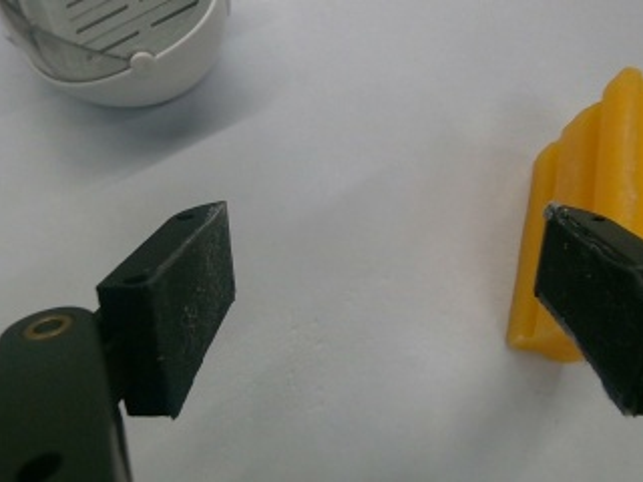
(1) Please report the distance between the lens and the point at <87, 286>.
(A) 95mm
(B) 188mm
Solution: B
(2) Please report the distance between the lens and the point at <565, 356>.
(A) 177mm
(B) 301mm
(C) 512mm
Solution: A
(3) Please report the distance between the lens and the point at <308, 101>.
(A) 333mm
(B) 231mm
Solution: B
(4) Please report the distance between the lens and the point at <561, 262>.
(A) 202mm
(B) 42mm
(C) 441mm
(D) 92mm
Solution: D
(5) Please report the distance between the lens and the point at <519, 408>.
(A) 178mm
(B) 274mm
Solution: A
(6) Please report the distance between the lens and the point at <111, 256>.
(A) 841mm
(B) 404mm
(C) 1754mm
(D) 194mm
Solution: D
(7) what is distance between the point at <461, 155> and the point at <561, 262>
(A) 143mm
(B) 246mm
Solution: A
